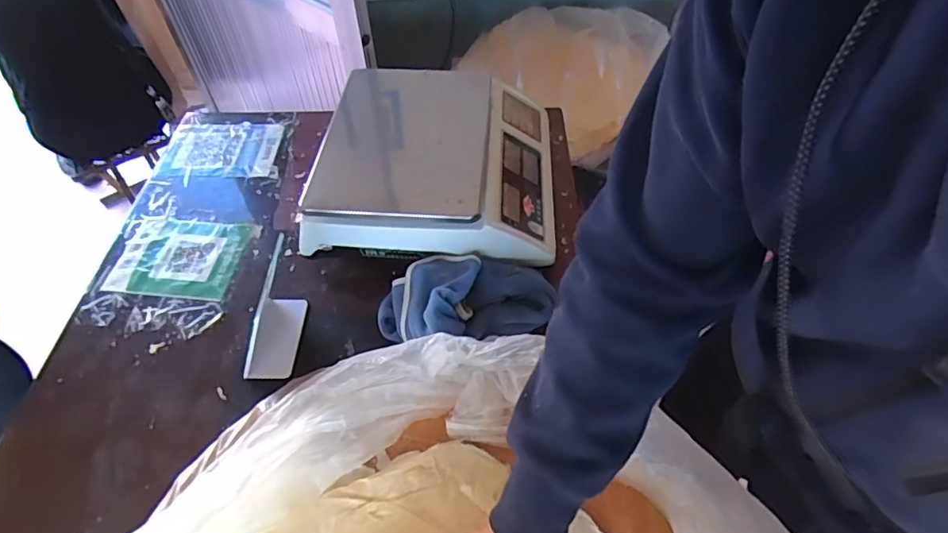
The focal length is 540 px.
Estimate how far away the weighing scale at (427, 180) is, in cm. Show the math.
Edges: (299, 202), (554, 204)
True size ~ 36.8 cm
Apparent size = sqrt((554 - 299)**2 + (204 - 202)**2) = 255 px
Distance = focal length * true size / apparent size = 540 * 36.8 / 255 = 77.9 cm
